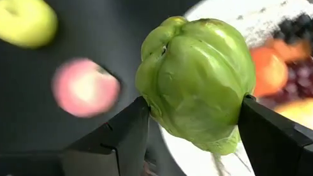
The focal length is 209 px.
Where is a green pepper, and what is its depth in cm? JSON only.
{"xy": [196, 80], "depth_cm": 8.9}
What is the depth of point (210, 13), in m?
0.354
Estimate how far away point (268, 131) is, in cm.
7.5
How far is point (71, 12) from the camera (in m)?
0.334
